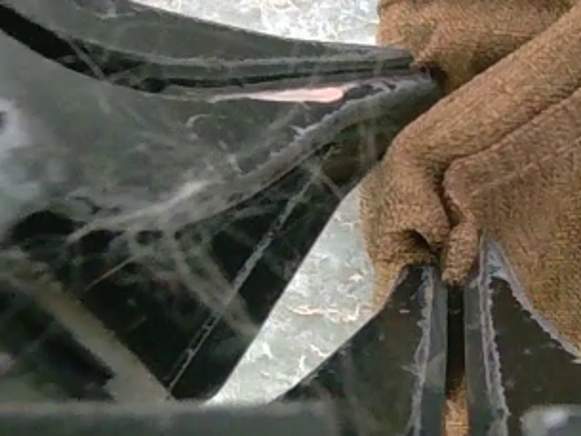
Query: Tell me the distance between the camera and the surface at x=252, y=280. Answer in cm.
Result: 14.7
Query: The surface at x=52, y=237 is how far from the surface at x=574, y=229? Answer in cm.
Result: 10.9
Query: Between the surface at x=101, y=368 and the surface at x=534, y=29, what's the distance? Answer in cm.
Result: 10.7
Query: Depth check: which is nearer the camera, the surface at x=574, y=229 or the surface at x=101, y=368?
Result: surface at x=101, y=368
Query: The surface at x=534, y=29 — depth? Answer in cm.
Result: 16.0
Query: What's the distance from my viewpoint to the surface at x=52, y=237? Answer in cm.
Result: 7.1
